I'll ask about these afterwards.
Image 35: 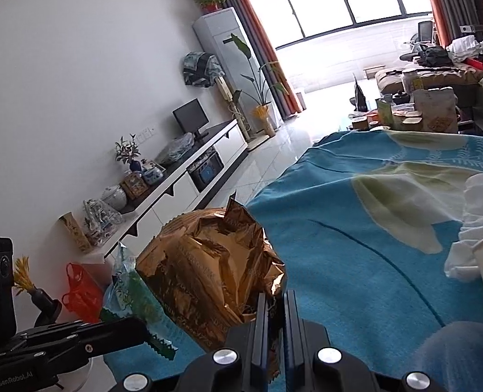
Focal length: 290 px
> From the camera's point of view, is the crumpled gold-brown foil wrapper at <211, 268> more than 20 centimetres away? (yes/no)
no
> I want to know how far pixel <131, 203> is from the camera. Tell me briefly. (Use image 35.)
I'd say 193 centimetres.
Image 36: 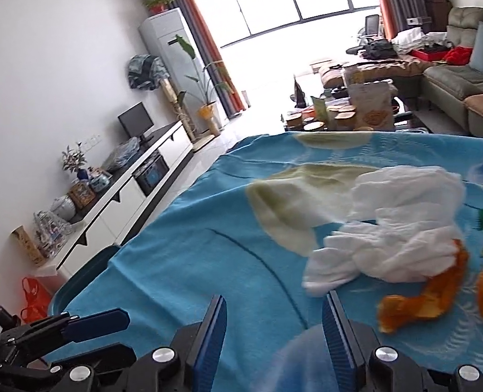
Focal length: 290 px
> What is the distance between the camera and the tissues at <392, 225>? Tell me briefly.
The camera is 17 centimetres from the tissues at <392, 225>.
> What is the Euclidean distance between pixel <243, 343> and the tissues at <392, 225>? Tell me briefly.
The distance is about 13 centimetres.
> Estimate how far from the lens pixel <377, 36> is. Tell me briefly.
293 centimetres from the camera.
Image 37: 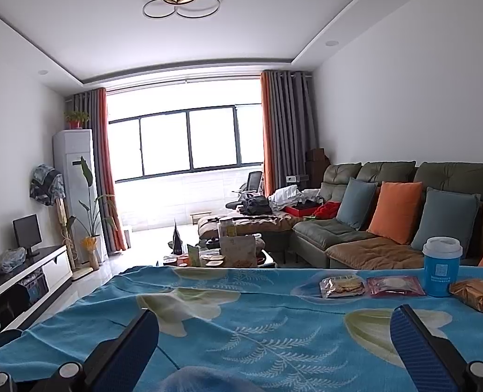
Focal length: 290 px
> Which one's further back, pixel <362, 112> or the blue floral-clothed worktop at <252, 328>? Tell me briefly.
Pixel <362, 112> lies farther out.
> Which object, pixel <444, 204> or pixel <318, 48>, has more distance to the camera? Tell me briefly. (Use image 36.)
Farther: pixel <318, 48>
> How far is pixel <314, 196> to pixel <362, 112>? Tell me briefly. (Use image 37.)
103 centimetres
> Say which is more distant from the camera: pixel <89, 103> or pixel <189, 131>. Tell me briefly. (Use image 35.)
Pixel <189, 131> is further.
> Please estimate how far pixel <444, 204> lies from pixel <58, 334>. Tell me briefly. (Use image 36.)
They're about 31 centimetres apart.
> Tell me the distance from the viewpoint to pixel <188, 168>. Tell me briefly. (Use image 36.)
It's roughly 280 centimetres from the lens.
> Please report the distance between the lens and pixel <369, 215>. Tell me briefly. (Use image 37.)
198 centimetres from the camera.
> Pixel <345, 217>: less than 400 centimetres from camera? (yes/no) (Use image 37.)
yes
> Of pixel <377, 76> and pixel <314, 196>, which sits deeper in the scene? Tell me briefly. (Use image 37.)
Pixel <314, 196>.
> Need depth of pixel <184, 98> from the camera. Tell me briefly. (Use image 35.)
Around 290 centimetres.
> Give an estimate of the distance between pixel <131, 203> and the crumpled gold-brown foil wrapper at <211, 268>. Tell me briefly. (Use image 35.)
Close to 196 centimetres.
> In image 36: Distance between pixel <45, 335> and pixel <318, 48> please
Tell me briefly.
Best guess: 498 centimetres.
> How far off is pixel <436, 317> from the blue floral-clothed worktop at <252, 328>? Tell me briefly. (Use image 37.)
Best guess: 23 centimetres.
